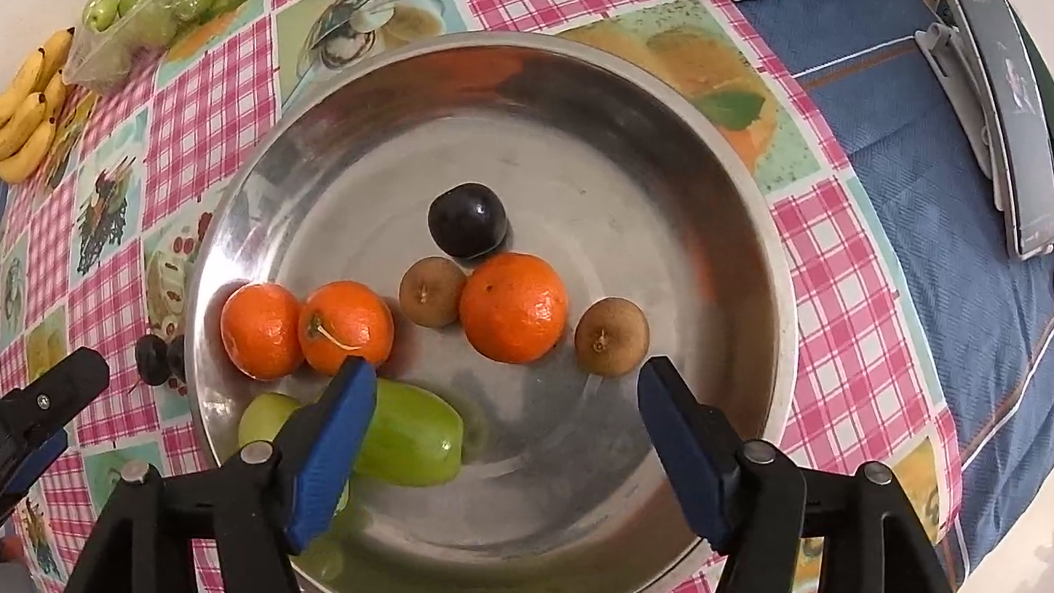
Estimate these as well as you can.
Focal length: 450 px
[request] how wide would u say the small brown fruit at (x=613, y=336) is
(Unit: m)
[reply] Roughly 0.025 meters.
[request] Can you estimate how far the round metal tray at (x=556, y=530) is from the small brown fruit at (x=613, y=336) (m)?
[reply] Just about 0.078 meters.
